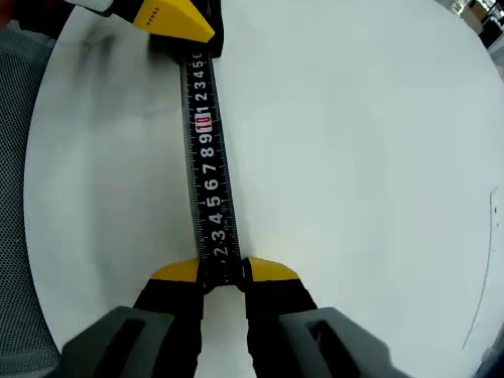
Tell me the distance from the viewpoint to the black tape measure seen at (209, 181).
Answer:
118 mm
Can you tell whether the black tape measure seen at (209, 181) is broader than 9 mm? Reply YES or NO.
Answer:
YES
